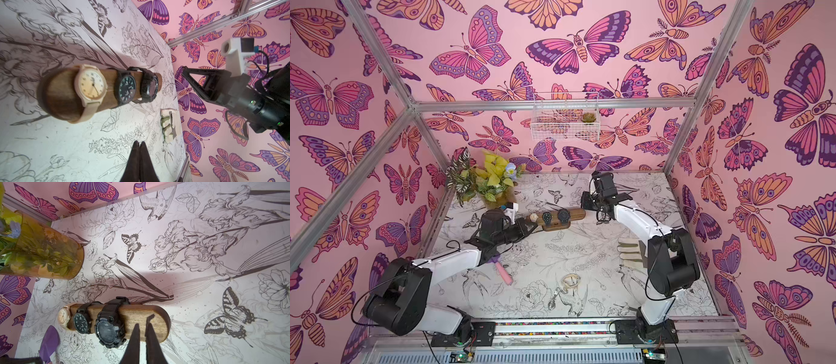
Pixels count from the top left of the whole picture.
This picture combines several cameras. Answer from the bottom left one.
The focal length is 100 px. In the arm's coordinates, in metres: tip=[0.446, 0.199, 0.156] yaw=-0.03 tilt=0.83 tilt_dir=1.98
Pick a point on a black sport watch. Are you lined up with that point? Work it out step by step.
Black sport watch: at (108, 328)
Going straight down, the gripper lands at: (160, 320)
Error right in the picture ≈ -0.081 m
Error up in the picture ≈ -0.015 m
Picture right, in the arm's axes = (cos(yaw), sin(yaw)) = (cos(-0.03), sin(-0.03)) = (1.000, -0.030)
Picture up, in the arm's axes = (-sin(yaw), cos(yaw)) = (0.030, 1.000)
Move = error right * picture right + error up * picture up = -0.081 * (1.000, -0.030) + (-0.015) * (0.030, 1.000) = (-0.081, -0.013) m
Target = tip + move = (0.446, 0.199) + (-0.081, -0.013) = (0.365, 0.186) m
Distance to move = sqrt((-0.081)^2 + (-0.013)^2) = 0.082 m
Lined up (within 0.02 m)? 0.082 >= 0.02, so no
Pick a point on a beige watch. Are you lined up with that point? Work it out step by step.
Beige watch: at (62, 315)
Going straight down, the gripper lands at: (160, 320)
Error right in the picture ≈ -0.212 m
Error up in the picture ≈ -0.006 m (measured in the arm's xy plane; from this camera angle, the point appears above the landing spot)
Picture right, in the arm's axes = (cos(yaw), sin(yaw)) = (cos(-0.03), sin(-0.03)) = (1.000, -0.030)
Picture up, in the arm's axes = (-sin(yaw), cos(yaw)) = (0.030, 1.000)
Move = error right * picture right + error up * picture up = -0.212 * (1.000, -0.030) + (-0.006) * (0.030, 1.000) = (-0.212, 0.000) m
Target = tip + move = (0.446, 0.199) + (-0.212, 0.000) = (0.234, 0.199) m
Distance to move = sqrt((-0.212)^2 + 0.000^2) = 0.212 m
Lined up (within 0.02 m)? 0.212 >= 0.02, so no
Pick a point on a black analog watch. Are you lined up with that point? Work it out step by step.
Black analog watch: at (81, 323)
Going straight down, the gripper lands at: (160, 320)
Error right in the picture ≈ -0.155 m
Error up in the picture ≈ -0.016 m
Picture right, in the arm's axes = (cos(yaw), sin(yaw)) = (cos(-0.03), sin(-0.03)) = (1.000, -0.030)
Picture up, in the arm's axes = (-sin(yaw), cos(yaw)) = (0.030, 1.000)
Move = error right * picture right + error up * picture up = -0.155 * (1.000, -0.030) + (-0.016) * (0.030, 1.000) = (-0.155, -0.011) m
Target = tip + move = (0.446, 0.199) + (-0.155, -0.011) = (0.291, 0.188) m
Distance to move = sqrt((-0.155)^2 + (-0.011)^2) = 0.155 m
Lined up (within 0.02 m)? 0.155 >= 0.02, so no
